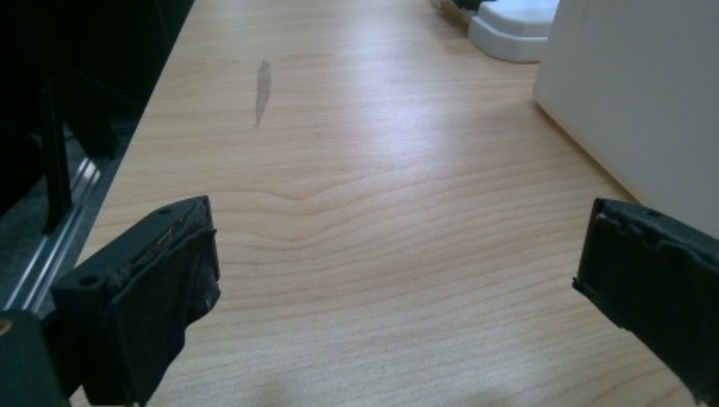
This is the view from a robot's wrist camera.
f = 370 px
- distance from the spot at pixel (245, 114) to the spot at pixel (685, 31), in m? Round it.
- About 0.22 m, straight-line.
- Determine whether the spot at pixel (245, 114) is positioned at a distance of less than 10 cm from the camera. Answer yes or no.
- no
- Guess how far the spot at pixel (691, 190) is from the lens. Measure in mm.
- Around 146 mm.
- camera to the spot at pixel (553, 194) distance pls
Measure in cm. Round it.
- Around 19 cm.
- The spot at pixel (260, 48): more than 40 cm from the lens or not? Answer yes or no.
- no
